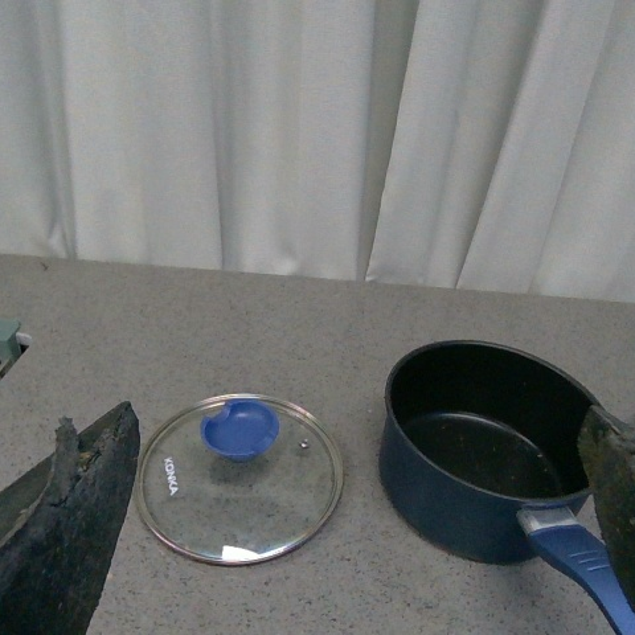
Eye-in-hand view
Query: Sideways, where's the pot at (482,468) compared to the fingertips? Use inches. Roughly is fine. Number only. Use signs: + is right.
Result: 6
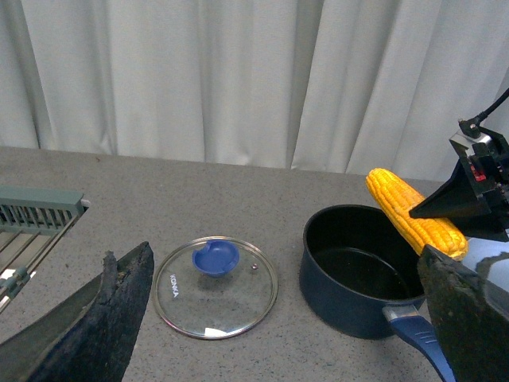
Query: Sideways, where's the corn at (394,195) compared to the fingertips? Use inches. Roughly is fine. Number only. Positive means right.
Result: 6
